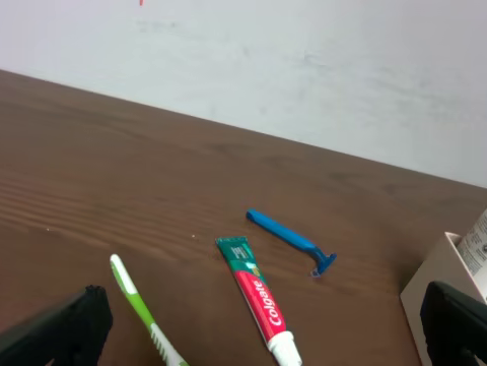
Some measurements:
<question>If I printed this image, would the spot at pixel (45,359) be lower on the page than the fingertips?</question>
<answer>Yes.</answer>
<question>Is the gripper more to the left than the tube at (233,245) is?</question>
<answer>no</answer>
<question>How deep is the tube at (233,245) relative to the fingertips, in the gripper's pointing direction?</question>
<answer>About 20.2 cm, forward only.</answer>
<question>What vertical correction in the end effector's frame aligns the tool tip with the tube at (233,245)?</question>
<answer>Go 13.1 cm down.</answer>
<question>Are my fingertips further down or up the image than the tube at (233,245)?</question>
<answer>The fingertips are further down in the image.</answer>
